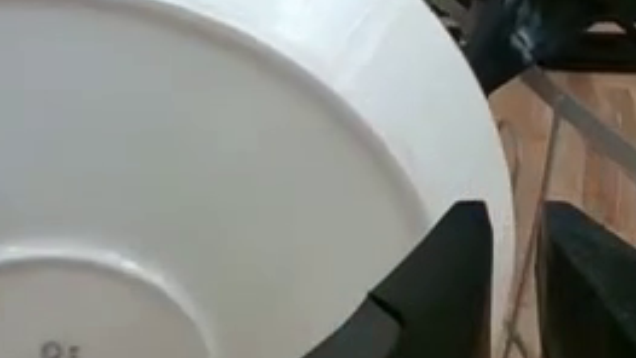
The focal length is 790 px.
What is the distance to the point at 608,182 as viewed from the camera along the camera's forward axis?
1.651 feet

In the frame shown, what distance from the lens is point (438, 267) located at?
0.08 meters

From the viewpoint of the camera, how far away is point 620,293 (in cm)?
7.4

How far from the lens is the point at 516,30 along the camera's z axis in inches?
11.42

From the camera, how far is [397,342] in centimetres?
6.8

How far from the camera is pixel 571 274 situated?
3.19 inches

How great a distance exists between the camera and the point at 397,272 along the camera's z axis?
0.273ft

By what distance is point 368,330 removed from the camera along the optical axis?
0.07m
